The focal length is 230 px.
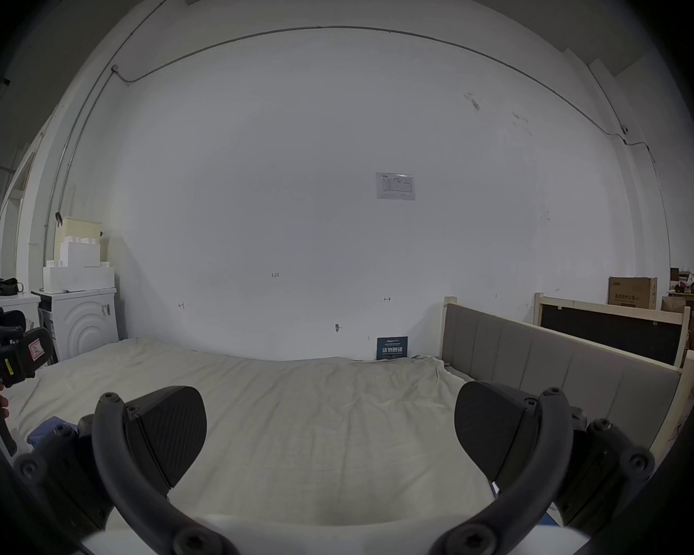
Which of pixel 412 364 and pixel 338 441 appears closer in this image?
pixel 338 441

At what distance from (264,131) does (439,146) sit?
1.118 metres

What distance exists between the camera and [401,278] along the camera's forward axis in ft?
3.986

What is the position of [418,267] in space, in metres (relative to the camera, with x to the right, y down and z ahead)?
(0.397, -0.052, 1.219)

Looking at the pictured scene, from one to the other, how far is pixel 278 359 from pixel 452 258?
1157 mm

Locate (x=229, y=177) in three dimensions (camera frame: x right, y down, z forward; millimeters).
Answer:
(-702, -603, 1147)

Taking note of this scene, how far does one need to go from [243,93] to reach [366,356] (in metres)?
1.944

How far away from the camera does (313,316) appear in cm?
119.0

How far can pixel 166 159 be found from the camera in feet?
3.637

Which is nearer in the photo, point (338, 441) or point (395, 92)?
point (338, 441)

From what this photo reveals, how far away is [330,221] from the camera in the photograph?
118.8 cm

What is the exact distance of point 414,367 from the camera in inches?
39.79

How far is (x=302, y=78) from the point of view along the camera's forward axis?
3.792ft

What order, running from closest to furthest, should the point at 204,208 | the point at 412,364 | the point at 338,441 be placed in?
the point at 338,441 < the point at 412,364 < the point at 204,208

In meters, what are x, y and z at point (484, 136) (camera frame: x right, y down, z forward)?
(1.016, -1.017, 1.233)

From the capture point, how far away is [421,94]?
1.208 meters

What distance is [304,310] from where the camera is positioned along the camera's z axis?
1.188m

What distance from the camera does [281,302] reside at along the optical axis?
118.0cm

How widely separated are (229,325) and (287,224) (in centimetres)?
66.9

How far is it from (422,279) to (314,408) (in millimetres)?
870

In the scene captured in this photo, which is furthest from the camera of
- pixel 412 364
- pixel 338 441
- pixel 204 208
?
pixel 204 208

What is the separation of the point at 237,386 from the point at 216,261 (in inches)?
28.69

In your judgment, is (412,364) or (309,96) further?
(309,96)
